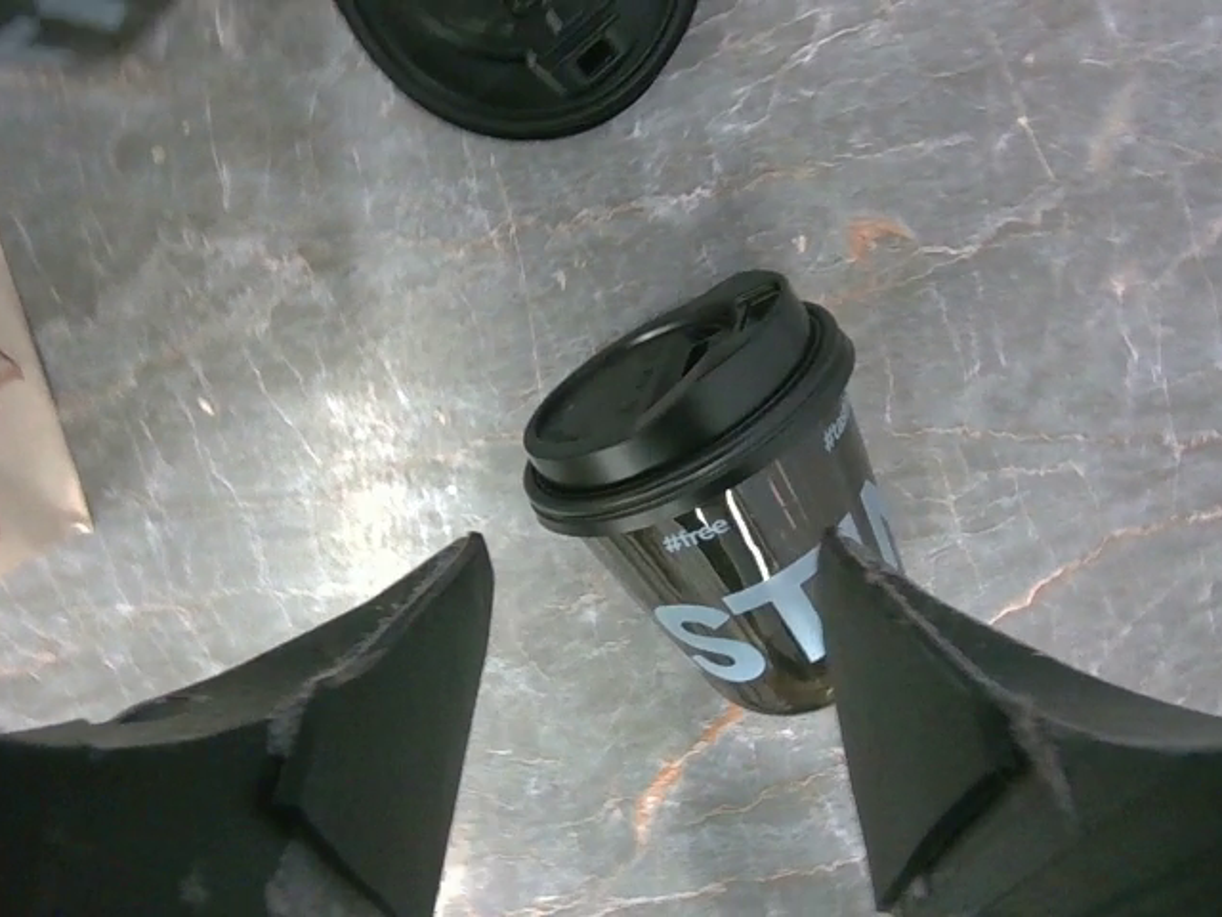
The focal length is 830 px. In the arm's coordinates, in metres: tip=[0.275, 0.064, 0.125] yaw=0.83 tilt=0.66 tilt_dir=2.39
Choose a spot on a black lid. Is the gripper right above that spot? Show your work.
Black lid: pixel (699, 469)
Going straight down, the gripper lands at: (653, 502)
Error right in the picture ≈ 0.010 m
Error up in the picture ≈ 0.007 m
Picture right, in the arm's axes = (cos(yaw), sin(yaw)) = (cos(0.83), sin(0.83)) = (0.675, 0.738)
Picture up, in the arm's axes = (-sin(yaw), cos(yaw)) = (-0.738, 0.675)
Move = error right × picture right + error up × picture up = 0.010 × (0.675, 0.738) + 0.007 × (-0.738, 0.675) = (0.002, 0.012) m
New position = tip + move = (0.275, 0.064) + (0.002, 0.012) = (0.277, 0.076) m
Distance to move = √(0.002² + 0.012²) = 0.012 m
Lined up (within 0.02 m)? 0.012 < 0.02, so yes
